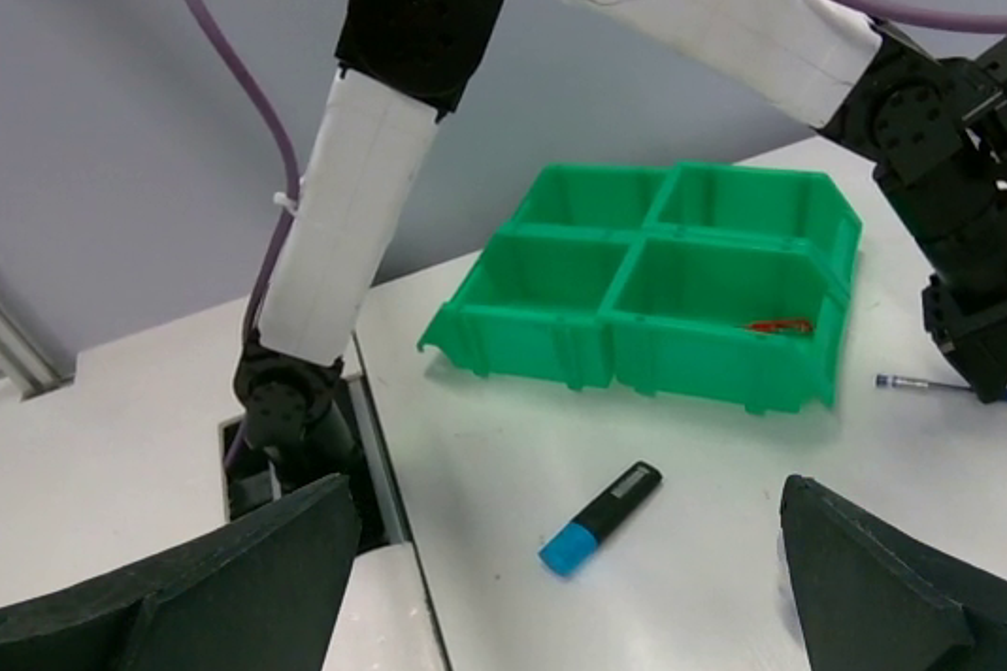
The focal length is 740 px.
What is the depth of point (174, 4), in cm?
60.0
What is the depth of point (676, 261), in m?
0.630
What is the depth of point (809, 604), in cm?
12.9
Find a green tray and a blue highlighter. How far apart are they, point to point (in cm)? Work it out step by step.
Green tray: at (630, 276), depth ≈ 58.7 cm
Blue highlighter: at (598, 521), depth ≈ 50.4 cm
Gap across the image ≈ 18.2 cm
Depth gap = 58.7 − 50.4 = 8.3 cm
Distance = √(gap across the image² + depth gap²) = √(18.2² + 8.3²) = 20.0 cm
